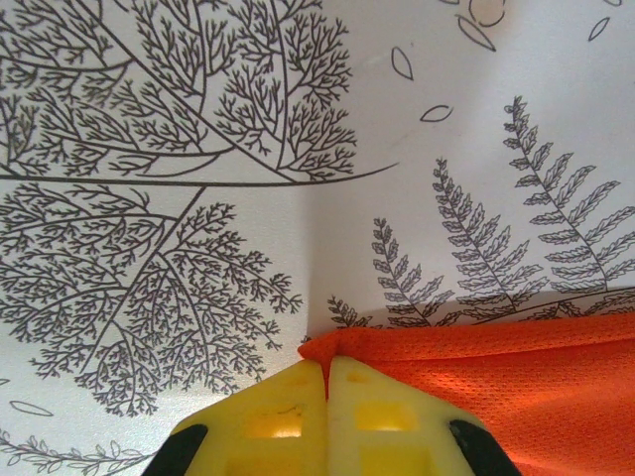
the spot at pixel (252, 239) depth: 8.3 cm.
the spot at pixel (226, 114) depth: 7.5 cm.
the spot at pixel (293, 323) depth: 9.1 cm.
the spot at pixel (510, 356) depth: 9.8 cm.
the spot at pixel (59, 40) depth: 6.8 cm.
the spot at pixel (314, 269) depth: 8.7 cm.
